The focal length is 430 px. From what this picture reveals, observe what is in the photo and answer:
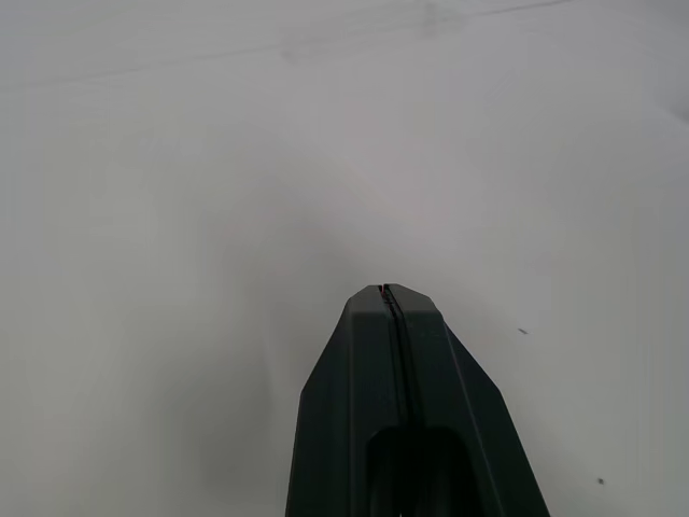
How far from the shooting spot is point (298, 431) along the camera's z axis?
0.199 ft

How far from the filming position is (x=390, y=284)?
0.299ft

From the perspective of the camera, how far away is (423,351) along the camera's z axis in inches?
2.62

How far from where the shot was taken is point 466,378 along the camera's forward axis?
0.215 ft

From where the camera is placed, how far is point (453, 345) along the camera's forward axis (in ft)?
0.23

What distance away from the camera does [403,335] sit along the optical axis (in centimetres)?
7.0

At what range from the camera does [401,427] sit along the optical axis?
0.191ft
